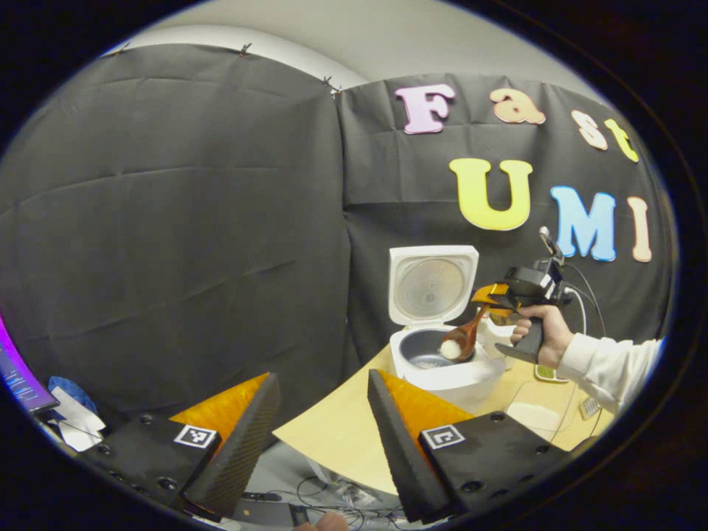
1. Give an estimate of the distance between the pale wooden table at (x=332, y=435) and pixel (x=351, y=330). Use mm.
871 mm
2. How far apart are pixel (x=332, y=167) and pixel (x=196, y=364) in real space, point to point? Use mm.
1177 mm
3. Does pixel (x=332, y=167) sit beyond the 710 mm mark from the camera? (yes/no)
yes
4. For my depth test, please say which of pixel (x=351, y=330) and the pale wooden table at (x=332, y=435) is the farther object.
pixel (x=351, y=330)
